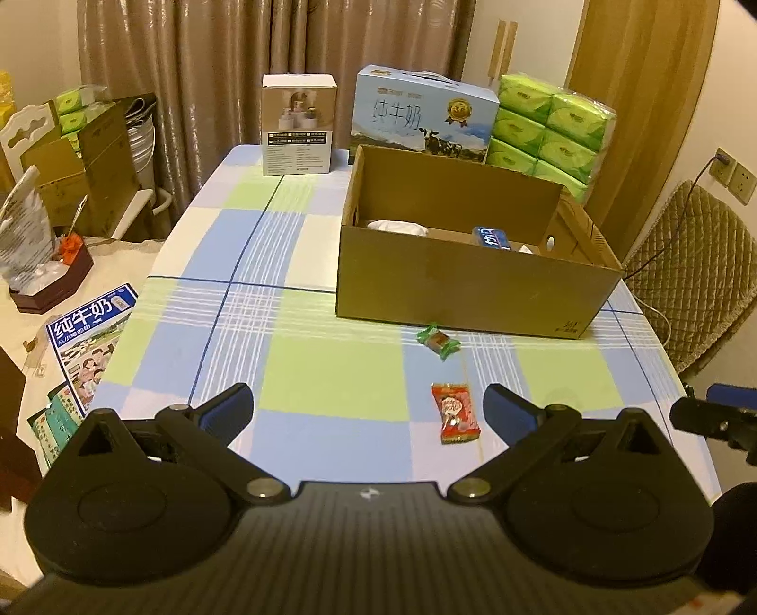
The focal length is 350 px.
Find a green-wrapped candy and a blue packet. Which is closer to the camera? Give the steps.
Green-wrapped candy: pixel (438, 339), depth ≈ 40.1 cm
Blue packet: pixel (492, 237), depth ≈ 52.2 cm
Comparison: 40.1 < 52.2
Closer: green-wrapped candy
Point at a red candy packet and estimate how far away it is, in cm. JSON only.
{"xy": [453, 413], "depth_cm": 32.8}
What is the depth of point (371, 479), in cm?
28.9
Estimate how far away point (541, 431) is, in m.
0.080
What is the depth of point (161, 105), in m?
1.218
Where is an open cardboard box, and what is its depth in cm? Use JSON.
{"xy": [473, 289], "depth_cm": 37.7}
